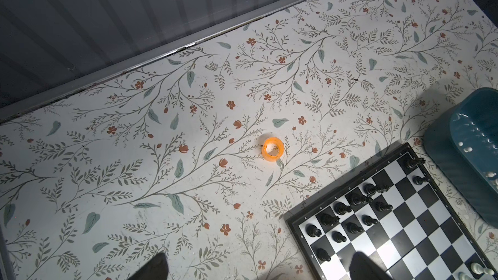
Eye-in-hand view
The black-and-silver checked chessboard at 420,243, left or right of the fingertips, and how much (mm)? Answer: 279 mm to the right
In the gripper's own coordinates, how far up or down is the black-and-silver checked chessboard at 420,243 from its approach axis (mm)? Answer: 180 mm down
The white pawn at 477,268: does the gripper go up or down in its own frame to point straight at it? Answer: down
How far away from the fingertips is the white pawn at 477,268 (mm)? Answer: approximately 445 mm
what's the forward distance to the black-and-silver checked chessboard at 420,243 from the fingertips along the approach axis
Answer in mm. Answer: approximately 158 mm
